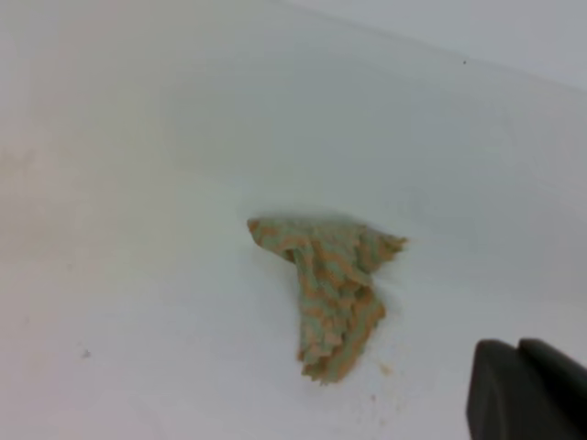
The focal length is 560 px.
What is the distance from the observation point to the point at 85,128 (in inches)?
18.97

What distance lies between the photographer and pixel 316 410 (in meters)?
0.38

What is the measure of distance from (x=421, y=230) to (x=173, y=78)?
10.39 inches

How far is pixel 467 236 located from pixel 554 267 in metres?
0.07

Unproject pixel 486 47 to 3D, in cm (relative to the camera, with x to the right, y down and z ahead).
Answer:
(19.5, -18.2, 54.0)

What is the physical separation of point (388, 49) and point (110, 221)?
31.5 centimetres

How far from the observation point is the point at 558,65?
0.53 metres

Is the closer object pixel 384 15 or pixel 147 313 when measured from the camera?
pixel 147 313

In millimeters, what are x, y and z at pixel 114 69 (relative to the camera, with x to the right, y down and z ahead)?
(-156, -154, 517)

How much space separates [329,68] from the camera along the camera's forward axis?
21.21 inches

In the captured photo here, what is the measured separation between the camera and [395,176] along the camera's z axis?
0.48 meters

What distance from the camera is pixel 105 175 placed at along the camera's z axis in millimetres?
460

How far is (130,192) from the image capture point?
454 mm

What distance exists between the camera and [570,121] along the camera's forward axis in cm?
51.3

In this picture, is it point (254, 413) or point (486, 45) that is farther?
point (486, 45)

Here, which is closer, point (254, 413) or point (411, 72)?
point (254, 413)

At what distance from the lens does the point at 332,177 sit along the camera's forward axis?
18.72 inches

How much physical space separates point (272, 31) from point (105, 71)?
16.7cm

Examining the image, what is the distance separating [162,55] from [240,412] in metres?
0.34

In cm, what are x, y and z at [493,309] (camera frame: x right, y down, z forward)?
(15.8, 5.5, 42.2)

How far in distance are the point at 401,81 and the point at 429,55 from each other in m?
0.04
